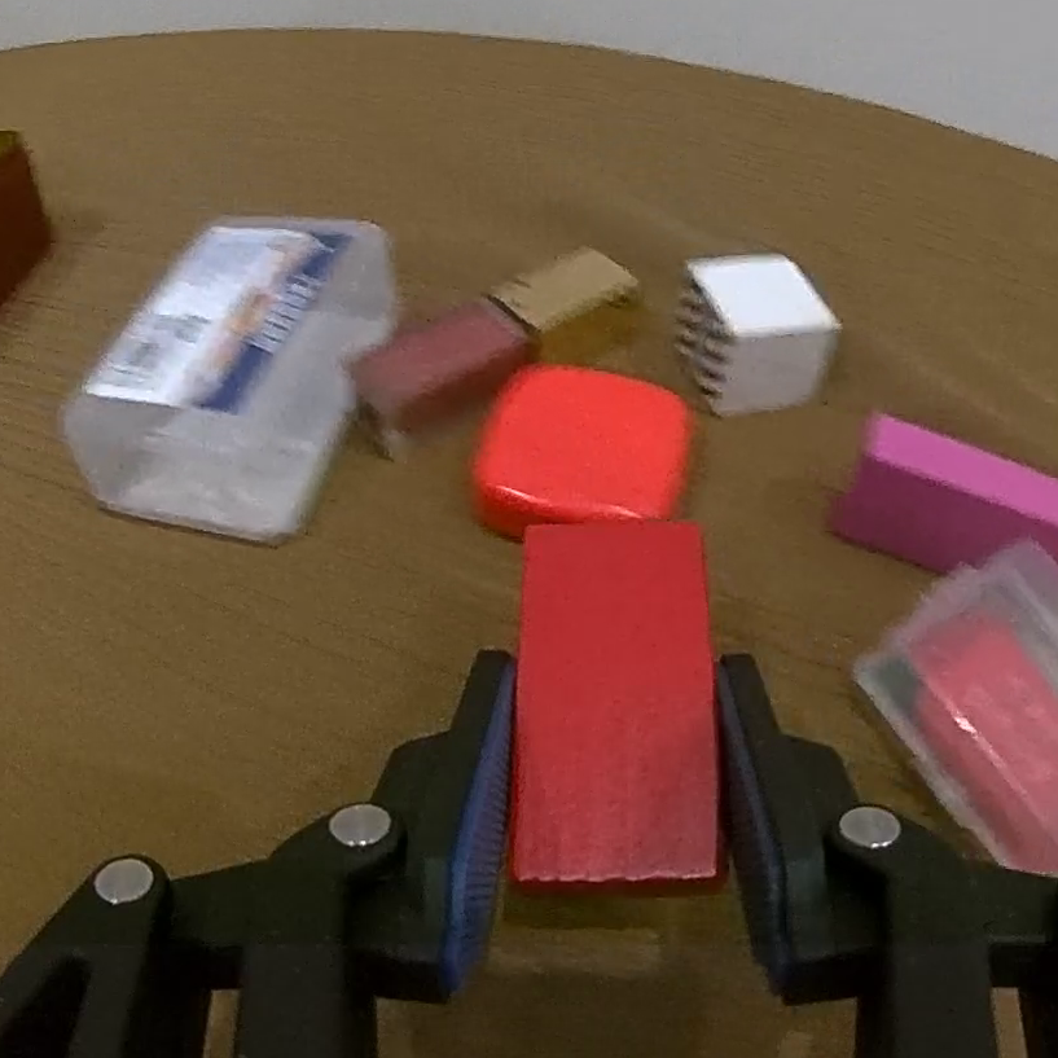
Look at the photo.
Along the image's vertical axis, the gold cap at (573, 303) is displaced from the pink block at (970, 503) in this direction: up.
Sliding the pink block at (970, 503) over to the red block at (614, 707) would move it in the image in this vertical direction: down.
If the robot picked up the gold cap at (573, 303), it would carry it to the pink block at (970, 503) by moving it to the right in the frame.
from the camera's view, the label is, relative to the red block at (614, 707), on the left.
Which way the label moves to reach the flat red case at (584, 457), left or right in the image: right.
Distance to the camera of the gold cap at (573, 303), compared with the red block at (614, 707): farther.
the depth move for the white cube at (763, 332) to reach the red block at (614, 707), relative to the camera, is closer
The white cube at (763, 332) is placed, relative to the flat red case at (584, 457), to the right in this shot.
